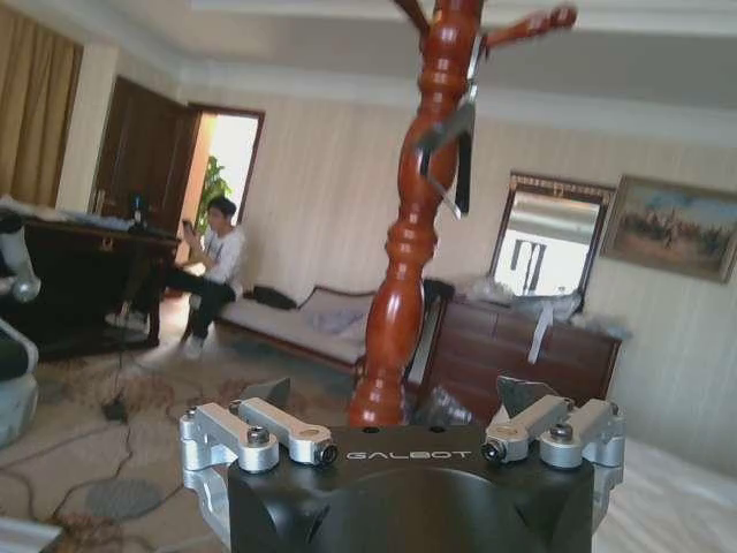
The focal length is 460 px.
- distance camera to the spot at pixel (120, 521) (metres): 1.48
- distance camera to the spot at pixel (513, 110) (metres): 3.53
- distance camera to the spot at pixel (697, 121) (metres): 3.12
